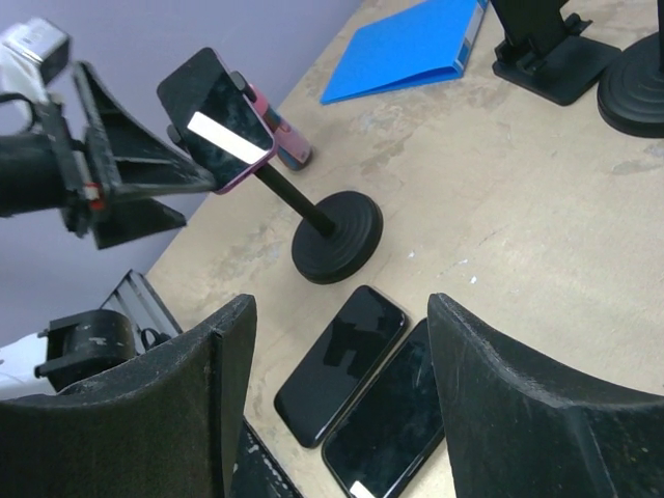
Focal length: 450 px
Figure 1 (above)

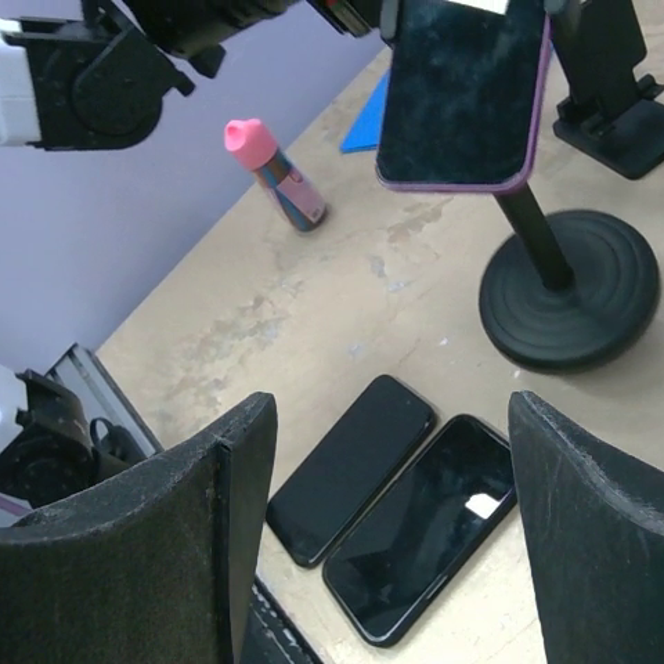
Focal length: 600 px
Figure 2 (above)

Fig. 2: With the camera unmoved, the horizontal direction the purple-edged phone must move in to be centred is left.
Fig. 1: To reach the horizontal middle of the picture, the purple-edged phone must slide right.
